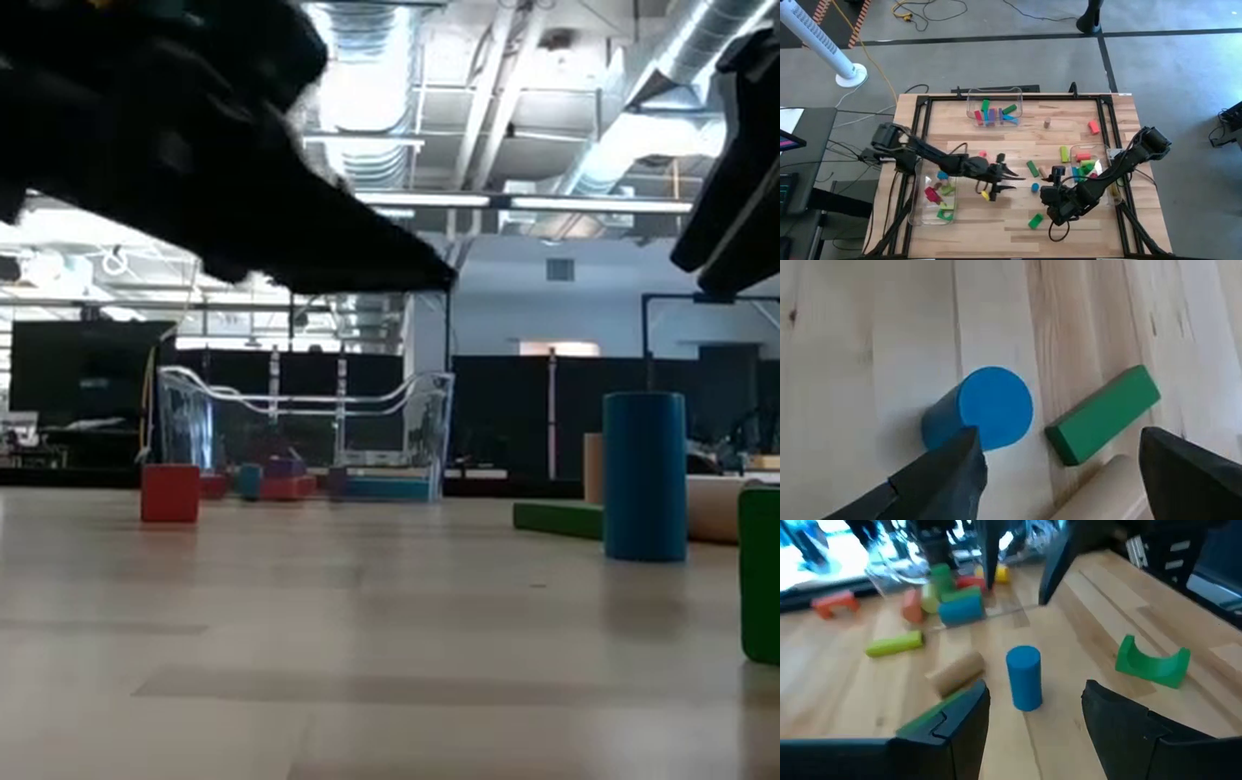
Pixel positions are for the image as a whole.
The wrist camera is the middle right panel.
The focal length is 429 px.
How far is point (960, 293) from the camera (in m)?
0.228
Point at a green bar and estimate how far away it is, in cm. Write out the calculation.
Location: (1102, 412)
Endpoints: (1090, 396), (1118, 433)
Size in the image = sqrt((1118 - 1090)^2 + (433 - 396)^2) = 46 px
Real size: about 2.6 cm
Depth = focal length * real size / size in the image = 429 * 2.6 / 46 = 24.2 cm
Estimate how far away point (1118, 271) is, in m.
0.287
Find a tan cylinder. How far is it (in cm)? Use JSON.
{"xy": [1091, 515], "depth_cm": 20.2}
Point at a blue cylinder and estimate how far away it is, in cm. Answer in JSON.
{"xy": [982, 412], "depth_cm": 15.0}
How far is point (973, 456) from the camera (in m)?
0.094
